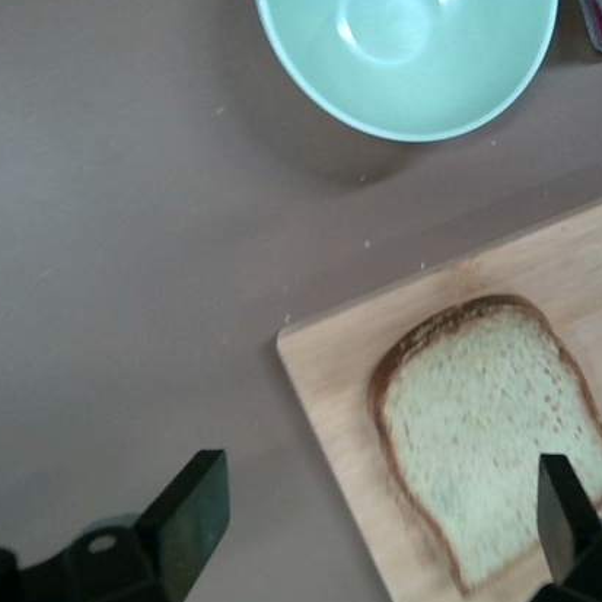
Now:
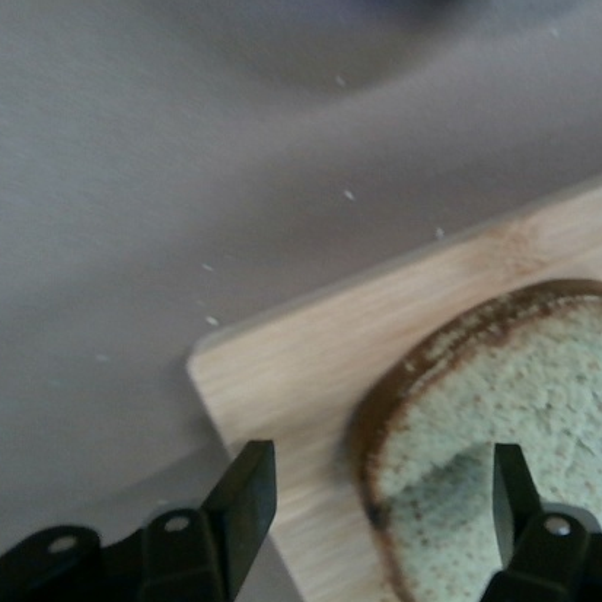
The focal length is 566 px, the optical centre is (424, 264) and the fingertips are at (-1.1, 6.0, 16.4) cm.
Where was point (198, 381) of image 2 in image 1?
[282, 354]
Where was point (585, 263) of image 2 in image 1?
[511, 284]
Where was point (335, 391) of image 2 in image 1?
[361, 359]
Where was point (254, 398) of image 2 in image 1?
[313, 363]
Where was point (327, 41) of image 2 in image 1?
[355, 156]
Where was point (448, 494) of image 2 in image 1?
[424, 420]
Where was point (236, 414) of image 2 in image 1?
[303, 373]
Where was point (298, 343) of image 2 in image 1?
[338, 331]
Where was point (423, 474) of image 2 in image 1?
[410, 407]
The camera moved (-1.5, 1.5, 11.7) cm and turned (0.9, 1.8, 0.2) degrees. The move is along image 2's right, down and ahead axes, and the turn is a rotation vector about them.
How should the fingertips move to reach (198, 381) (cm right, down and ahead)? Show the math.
Match in image 1: (282, 354)
Lens distortion: small
With the camera's turn undone = (282, 354) rotated by (-0.9, -1.8, -0.2) degrees = (263, 364)
Disparity in x = 263 - 198 = 65 px
Pixels from centre = 263 - 424 = -161 px
Depth = (focal length * move right - pixels from centre * move ahead) / disparity = (566 * (-1.5) - (-161) * 11.7) / 65 = (-849 - (-1883.7)) / 65 = 1034.7 / 65 = 15.9 cm
Right of the camera = (x - centre x) * depth / focal length = (198 - 424) * 15.9 / 566 = -6.3 cm
Down from the camera = (y - centre y) * depth / focal length = (381 - 264) * 15.9 / 566 = 3.3 cm
Offset = (right, down, depth) - fingertips = (-6.3, 3.3, 15.9) - (-1.1, 6.0, 16.4) = (-5.2, -2.7, -0.5) cm
Between the fingers? no
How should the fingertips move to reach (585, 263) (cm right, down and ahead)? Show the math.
Match in image 1: (511, 284)
Lens distortion: small
With the camera's turn undone = (511, 284) rotated by (-0.9, -1.8, -0.2) degrees = (493, 293)
Disparity in x = 493 - 585 = -92 px
Pixels from centre = 493 - 424 = 69 px
Depth = (focal length * move right - pixels from centre * move ahead) / disparity = (566 * (-1.5) - 69 * 11.7) / (-92) = (-849 - 807.3) / (-92) = -1656.3 / (-92) = 18.0 cm
Right of the camera = (x - centre x) * depth / focal length = (585 - 424) * 18.0 / 566 = 5.1 cm
Down from the camera = (y - centre y) * depth / focal length = (263 - 264) * 18.0 / 566 = 0.0 cm
Offset = (right, down, depth) - fingertips = (5.1, 0.0, 18.0) - (-1.1, 6.0, 16.4) = (6.2, -6.0, 1.6) cm
Between the fingers? no
